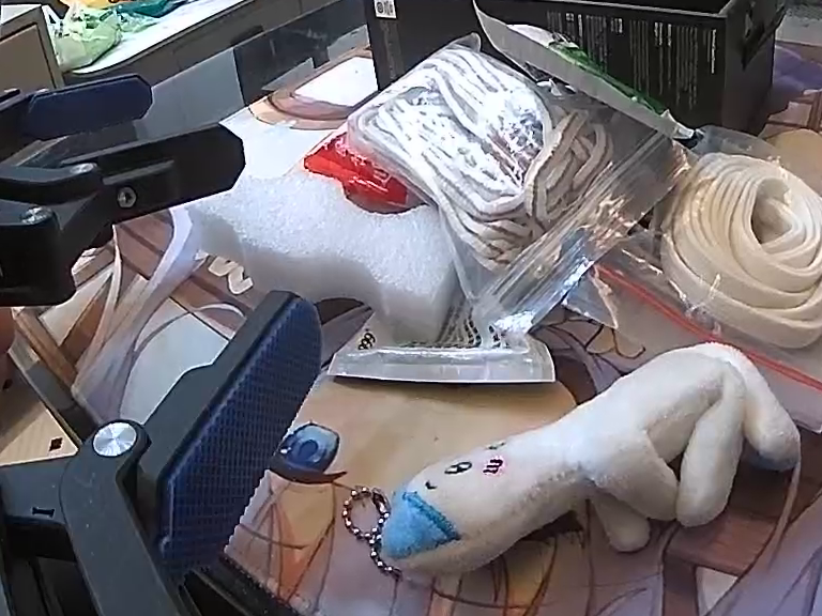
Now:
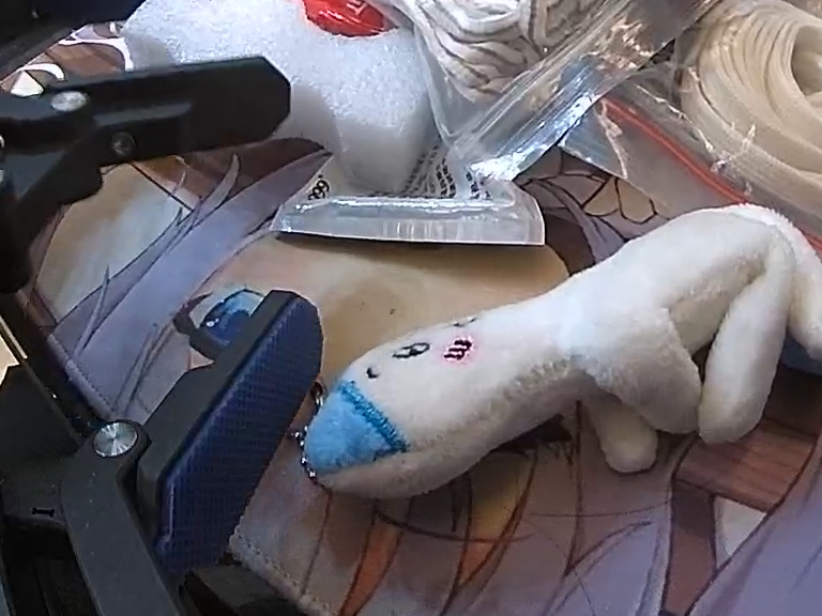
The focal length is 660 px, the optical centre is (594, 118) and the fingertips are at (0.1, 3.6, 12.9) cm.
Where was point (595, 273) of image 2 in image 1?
[594, 404]
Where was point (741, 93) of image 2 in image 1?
[707, 250]
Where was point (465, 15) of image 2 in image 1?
[479, 198]
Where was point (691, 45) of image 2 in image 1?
[666, 212]
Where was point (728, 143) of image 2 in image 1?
[698, 292]
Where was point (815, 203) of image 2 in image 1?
[773, 334]
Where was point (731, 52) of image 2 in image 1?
[699, 216]
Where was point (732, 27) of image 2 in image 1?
[700, 192]
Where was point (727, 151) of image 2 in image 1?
[698, 298]
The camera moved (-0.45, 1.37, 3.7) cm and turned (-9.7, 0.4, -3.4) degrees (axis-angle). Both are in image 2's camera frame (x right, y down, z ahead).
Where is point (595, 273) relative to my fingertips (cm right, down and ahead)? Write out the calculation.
Same point in image 1: (594, 404)
Lens distortion: too large to triangulate
Estimated depth: about 10.6 cm
Right of the camera = (x - centre x) * depth / focal length = (595 - 594) * 10.6 / 660 = 0.0 cm
Down from the camera = (y - centre y) * depth / focal length = (273 - 118) * 10.6 / 660 = 2.5 cm
Offset = (right, down, depth) - fingertips = (0.0, 2.5, 10.6) - (0.1, 3.6, 12.9) = (-0.1, -1.1, -2.3) cm
Would closing now pinch that exact spot? maybe
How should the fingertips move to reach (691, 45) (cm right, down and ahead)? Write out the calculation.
Same point in image 1: (666, 212)
Lens distortion: small
With the camera's turn undone = (666, 212) rotated by (9.7, -0.4, 3.4) degrees = (658, 104)
Disparity in y = 104 - 45 = 59 px
Pixels from centre = 104 - 118 = -14 px
Depth = (focal length * move down - pixels from centre * move ahead) / disparity = (660 * 1.37 - (-14) * 3.7) / 59 = (904.2 - (-51.8)) / 59 = 956 / 59 = 16.2 cm
Right of the camera = (x - centre x) * depth / focal length = (691 - 594) * 16.2 / 660 = 2.4 cm
Down from the camera = (y - centre y) * depth / focal length = (45 - 118) * 16.2 / 660 = -1.8 cm
Offset = (right, down, depth) - fingertips = (2.4, -1.8, 16.2) - (0.1, 3.6, 12.9) = (2.3, -5.4, 3.3) cm
Would closing now pinch that exact spot? no
